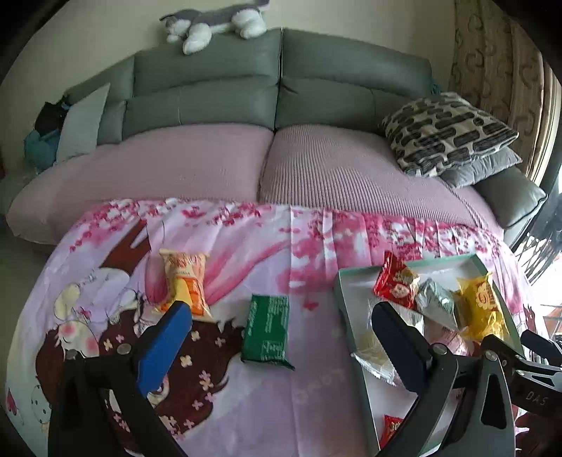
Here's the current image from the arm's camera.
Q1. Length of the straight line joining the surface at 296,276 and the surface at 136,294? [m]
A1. 0.207 m

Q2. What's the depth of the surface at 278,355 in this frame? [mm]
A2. 176 mm

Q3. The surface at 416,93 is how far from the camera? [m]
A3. 0.691 m

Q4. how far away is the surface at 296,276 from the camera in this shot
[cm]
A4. 26.5 cm

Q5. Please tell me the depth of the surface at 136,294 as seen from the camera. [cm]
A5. 22.3 cm

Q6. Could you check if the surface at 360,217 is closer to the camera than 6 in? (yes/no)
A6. no

